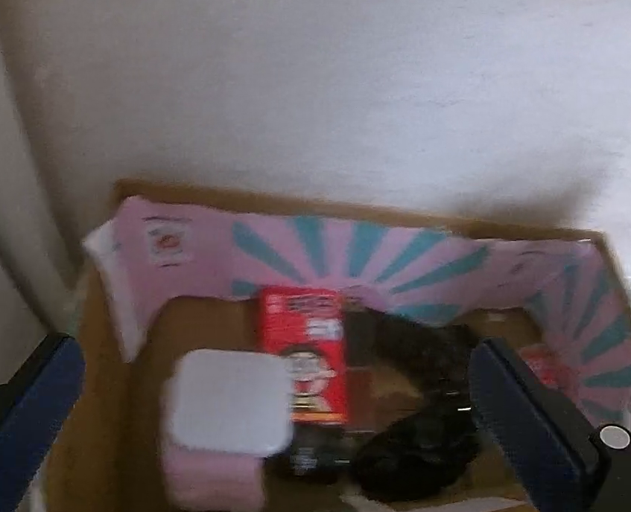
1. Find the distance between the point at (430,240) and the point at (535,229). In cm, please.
approx 8.0 centimetres
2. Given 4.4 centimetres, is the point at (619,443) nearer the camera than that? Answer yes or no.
No
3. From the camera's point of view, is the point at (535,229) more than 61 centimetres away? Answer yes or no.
No
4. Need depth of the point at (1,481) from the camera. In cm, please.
6.0 centimetres.
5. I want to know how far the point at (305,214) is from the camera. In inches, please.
Looks like 10.0 inches.
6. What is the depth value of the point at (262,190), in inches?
9.8 inches or so.
